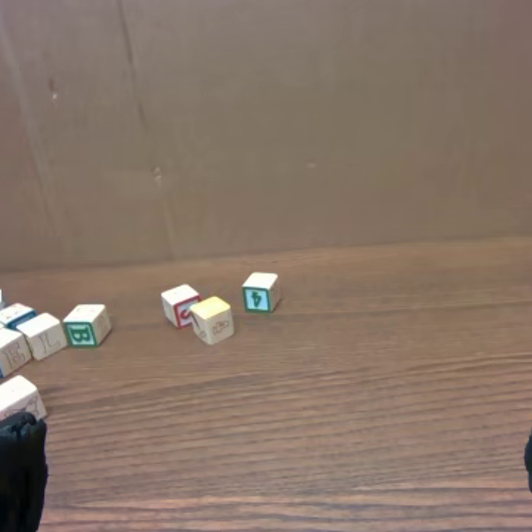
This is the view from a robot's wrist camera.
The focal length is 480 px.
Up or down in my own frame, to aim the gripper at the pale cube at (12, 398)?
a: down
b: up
a
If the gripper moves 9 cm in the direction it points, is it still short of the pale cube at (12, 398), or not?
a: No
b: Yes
b
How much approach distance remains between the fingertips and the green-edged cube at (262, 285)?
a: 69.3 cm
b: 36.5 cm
b
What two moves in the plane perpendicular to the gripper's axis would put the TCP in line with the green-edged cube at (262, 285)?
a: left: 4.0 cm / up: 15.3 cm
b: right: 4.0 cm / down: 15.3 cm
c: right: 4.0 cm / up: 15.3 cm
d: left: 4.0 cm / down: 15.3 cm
d
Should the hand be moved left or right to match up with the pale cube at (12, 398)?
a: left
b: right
a
